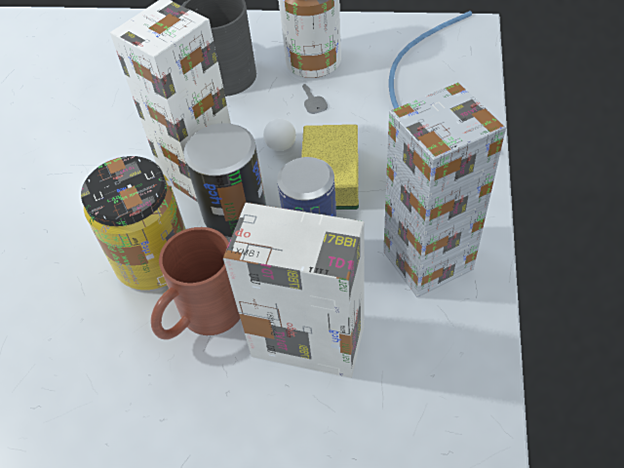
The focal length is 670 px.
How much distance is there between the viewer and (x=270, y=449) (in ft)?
1.960

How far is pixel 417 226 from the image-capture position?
0.607 metres

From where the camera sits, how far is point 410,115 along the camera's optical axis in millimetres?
555

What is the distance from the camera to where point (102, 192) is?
0.632m

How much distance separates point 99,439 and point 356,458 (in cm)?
23.6

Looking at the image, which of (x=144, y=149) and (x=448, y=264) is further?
(x=144, y=149)

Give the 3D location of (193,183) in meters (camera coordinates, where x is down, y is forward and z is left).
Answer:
(-0.052, 0.695, 0.124)

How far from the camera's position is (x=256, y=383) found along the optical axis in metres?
0.637

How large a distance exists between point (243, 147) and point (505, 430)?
0.364 metres

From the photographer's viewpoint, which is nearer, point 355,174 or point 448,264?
point 448,264

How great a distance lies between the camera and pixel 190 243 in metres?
0.652

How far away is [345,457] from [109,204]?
31.5cm

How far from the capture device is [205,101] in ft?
2.301

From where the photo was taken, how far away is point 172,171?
0.770 meters

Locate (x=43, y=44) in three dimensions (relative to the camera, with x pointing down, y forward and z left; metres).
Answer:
(-0.283, 0.990, 0.401)

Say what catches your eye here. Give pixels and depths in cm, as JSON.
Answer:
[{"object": "mug", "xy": [201, 298], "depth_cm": 61.7}, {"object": "can", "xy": [223, 174], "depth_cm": 66.1}, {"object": "box", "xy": [172, 81], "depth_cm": 64.8}]

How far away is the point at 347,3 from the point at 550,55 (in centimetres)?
66.6

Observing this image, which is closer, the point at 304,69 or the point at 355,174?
the point at 355,174
